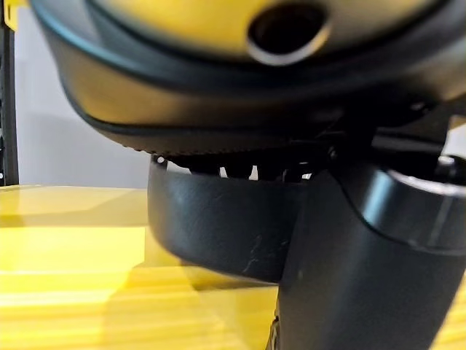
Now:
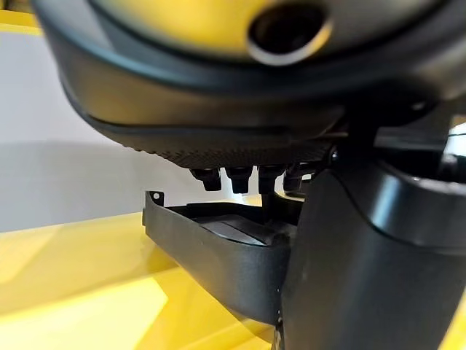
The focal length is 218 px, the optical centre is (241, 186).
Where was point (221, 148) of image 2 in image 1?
on the gripper
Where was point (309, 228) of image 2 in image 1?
on the gripper
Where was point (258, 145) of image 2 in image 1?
on the gripper
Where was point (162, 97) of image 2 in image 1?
on the gripper
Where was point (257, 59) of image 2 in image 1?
on the gripper
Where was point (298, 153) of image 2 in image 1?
on the gripper
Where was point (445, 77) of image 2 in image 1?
on the gripper
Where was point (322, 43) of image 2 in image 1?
on the gripper
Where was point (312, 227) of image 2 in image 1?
on the gripper
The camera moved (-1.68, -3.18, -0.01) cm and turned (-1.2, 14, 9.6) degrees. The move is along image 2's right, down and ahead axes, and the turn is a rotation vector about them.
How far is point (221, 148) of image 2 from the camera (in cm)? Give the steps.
In image 1: it moves with the camera, so can't triangulate
Depth: about 7.5 cm
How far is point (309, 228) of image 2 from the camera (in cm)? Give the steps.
In image 1: it moves with the camera, so can't triangulate
Depth: about 7.2 cm
